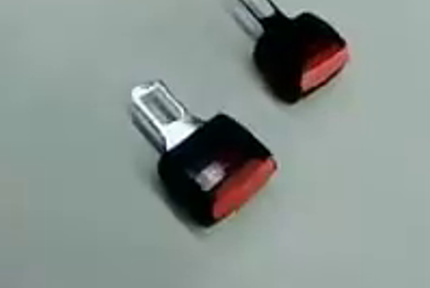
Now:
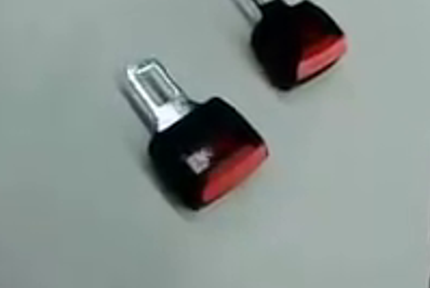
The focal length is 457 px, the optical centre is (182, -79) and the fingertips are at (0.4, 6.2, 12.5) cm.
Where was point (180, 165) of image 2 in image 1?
[189, 183]
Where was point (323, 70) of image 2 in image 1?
[327, 80]
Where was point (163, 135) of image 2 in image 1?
[171, 154]
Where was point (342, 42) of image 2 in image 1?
[344, 51]
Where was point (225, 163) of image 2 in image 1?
[234, 178]
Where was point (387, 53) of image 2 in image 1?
[391, 60]
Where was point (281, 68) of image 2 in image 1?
[285, 81]
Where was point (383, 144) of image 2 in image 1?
[393, 150]
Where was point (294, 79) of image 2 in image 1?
[299, 91]
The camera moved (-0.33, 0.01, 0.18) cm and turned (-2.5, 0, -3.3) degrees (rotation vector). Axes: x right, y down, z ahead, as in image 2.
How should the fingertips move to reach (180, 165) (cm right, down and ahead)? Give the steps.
Match in image 1: (189, 183)
Lens distortion: too large to triangulate
Depth: about 20.0 cm
Right of the camera: about -0.1 cm
Down from the camera: about 11.9 cm
Offset = (right, down, depth) - fingertips = (-0.1, 11.9, 20.0) - (0.4, 6.2, 12.5) = (-0.5, 5.7, 7.5) cm
Between the fingers? no
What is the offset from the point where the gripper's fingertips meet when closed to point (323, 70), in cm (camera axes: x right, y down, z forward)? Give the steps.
Match in image 1: (327, 80)
Lens distortion: too large to triangulate
Depth: about 27.4 cm
Right of the camera: about 9.1 cm
Down from the camera: about 9.6 cm
Offset = (right, down, depth) - fingertips = (9.1, 9.6, 27.4) - (0.4, 6.2, 12.5) = (8.7, 3.4, 14.9) cm
Between the fingers? no
